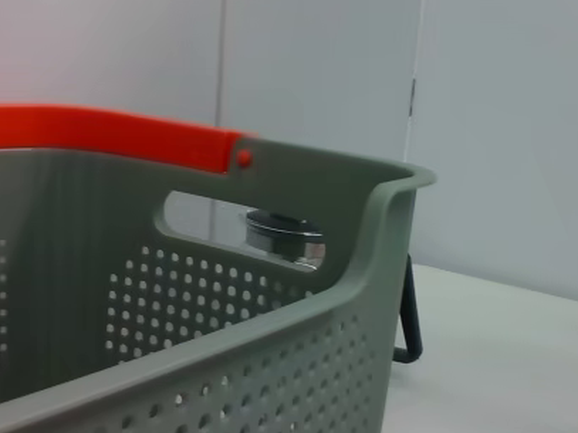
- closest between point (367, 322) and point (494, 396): Point (367, 322).
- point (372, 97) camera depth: 87 centimetres.
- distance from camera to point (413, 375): 65 centimetres.
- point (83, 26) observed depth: 54 centimetres.
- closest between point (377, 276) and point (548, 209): Point (377, 276).
